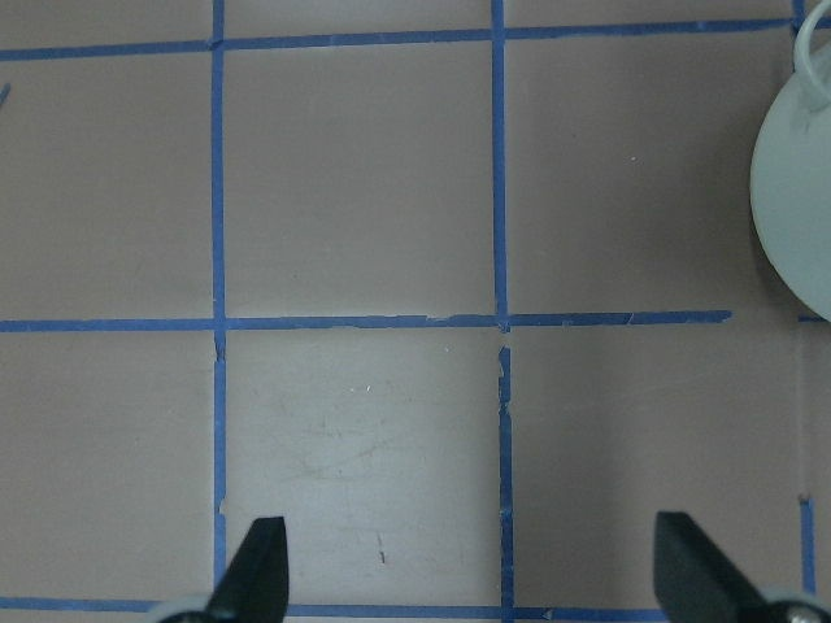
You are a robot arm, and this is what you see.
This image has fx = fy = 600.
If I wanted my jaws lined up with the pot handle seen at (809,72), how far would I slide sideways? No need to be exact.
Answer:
Right by 271 mm
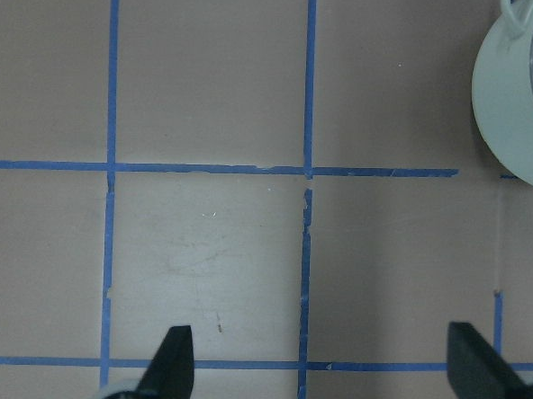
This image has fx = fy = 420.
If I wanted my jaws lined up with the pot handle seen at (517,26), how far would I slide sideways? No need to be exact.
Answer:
Right by 209 mm
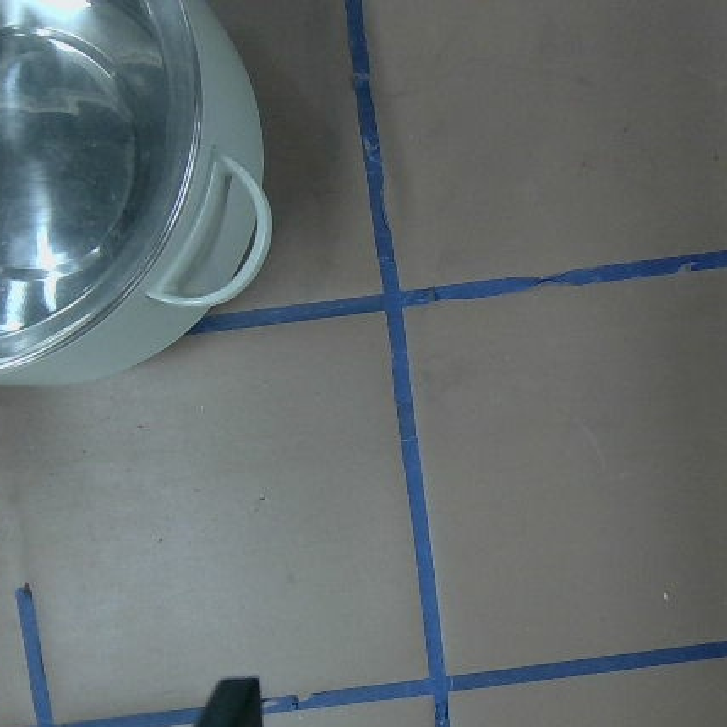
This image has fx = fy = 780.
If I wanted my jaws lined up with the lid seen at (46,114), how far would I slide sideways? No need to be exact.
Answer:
Left by 228 mm
